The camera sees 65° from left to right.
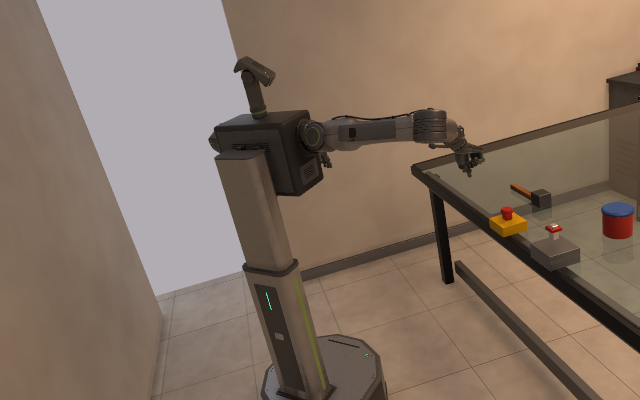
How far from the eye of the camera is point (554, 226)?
5.884 feet

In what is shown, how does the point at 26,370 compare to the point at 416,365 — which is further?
the point at 416,365

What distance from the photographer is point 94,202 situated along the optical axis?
2.882 metres

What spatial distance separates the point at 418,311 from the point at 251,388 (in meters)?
1.086

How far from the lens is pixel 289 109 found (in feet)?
10.761

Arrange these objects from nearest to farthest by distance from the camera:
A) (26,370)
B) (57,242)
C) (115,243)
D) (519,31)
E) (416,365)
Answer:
(26,370) → (57,242) → (416,365) → (115,243) → (519,31)

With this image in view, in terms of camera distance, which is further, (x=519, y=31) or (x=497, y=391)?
(x=519, y=31)

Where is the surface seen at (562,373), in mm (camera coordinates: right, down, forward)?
(1071, 766, 2232)

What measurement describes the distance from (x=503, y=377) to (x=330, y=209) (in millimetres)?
1593

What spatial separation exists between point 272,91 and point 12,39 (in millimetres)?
1422

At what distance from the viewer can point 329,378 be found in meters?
2.351

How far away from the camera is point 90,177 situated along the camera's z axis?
2.936 metres

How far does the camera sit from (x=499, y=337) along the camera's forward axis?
8.957 feet

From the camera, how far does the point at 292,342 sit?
82.84 inches

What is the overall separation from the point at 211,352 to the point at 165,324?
0.592 meters

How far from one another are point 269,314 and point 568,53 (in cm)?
284.9

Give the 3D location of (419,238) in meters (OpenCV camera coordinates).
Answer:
(0.743, 0.288, 3.776)

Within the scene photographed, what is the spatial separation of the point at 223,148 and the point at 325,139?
46.3 cm

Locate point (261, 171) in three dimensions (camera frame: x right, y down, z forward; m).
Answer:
(-0.213, -0.104, 1.843)

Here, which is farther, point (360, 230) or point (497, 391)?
point (360, 230)

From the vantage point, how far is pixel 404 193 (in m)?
3.648

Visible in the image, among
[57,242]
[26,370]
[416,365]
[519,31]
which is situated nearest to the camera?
[26,370]

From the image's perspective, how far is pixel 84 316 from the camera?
2306 mm
